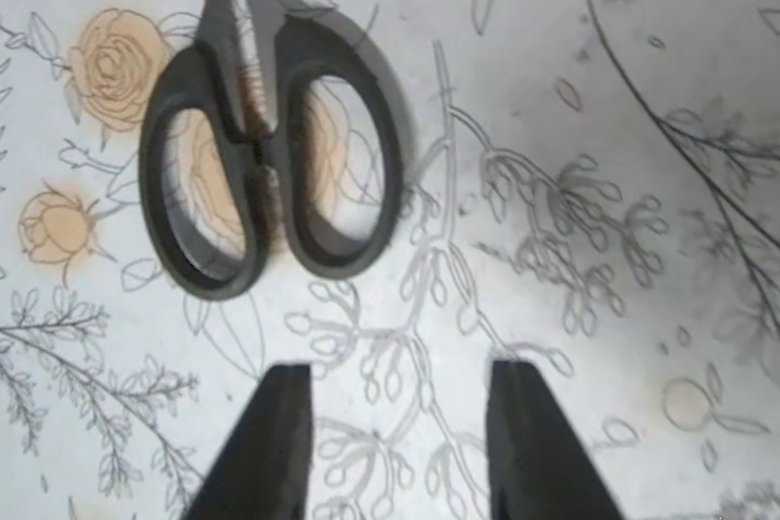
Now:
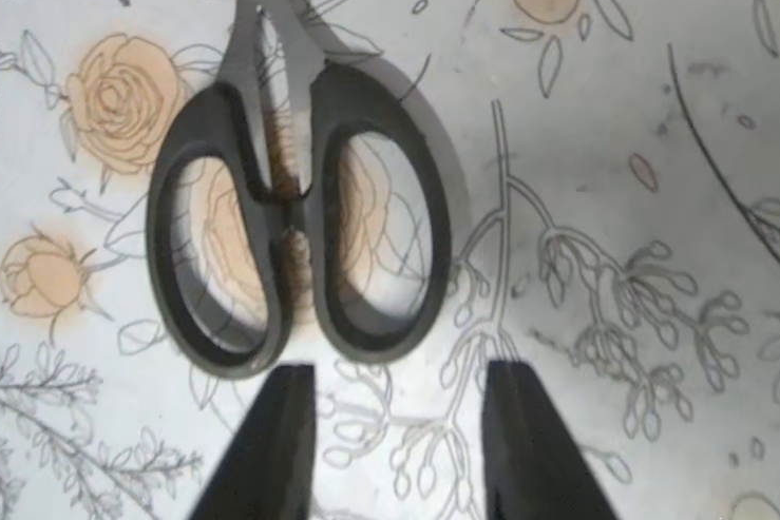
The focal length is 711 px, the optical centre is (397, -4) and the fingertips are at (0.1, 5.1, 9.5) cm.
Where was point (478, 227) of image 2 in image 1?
[427, 154]
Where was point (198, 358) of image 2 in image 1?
[190, 286]
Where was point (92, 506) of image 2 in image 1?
[105, 429]
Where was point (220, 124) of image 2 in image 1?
[197, 79]
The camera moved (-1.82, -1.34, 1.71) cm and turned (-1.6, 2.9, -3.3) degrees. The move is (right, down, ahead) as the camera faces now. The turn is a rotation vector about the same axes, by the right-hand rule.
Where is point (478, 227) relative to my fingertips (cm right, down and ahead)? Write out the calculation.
Same point in image 1: (427, 154)
Lens distortion: small
Without the rotation = (427, 154) rotated by (1.6, -2.9, 3.3) degrees = (382, 134)
Disparity in x = 382 - 478 = -96 px
Pixels from centre = 382 - 397 = -15 px
Depth = (focal length · move right - pixels from centre · move ahead) / disparity = (711 · (-1.82) - (-15) · 1.71) / (-96) = (-1294.02 - (-25.65)) / (-96) = -1268.37 / (-96) = 13.2 cm
Right of the camera ≈ 1.5 cm
Down from the camera ≈ 4.0 cm
From the fingertips = (right, down, depth) - fingertips = (1.5, 4.0, 13.2) - (0.1, 5.1, 9.5) = (1.4, -1.1, 3.7) cm
Between the fingers? no
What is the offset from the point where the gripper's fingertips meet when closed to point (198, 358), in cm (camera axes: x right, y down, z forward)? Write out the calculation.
Same point in image 1: (190, 286)
Lens distortion: small
Without the rotation = (190, 286) rotated by (1.6, -2.9, 3.3) degrees = (137, 254)
Disparity in y = 254 - 358 = -104 px
Pixels from centre = 254 - (-4) = 258 px
Depth = (focal length · move down - pixels from centre · move ahead) / disparity = (711 · (-1.34) - 258 · 1.71) / (-104) = (-952.74 - 441.18) / (-104) = -1393.92 / (-104) = 13.4 cm
Right of the camera ≈ -3.7 cm
Down from the camera ≈ 6.4 cm
From the fingertips = (right, down, depth) - fingertips = (-3.7, 6.4, 13.4) - (0.1, 5.1, 9.5) = (-3.8, 1.3, 3.9) cm
Between the fingers? no
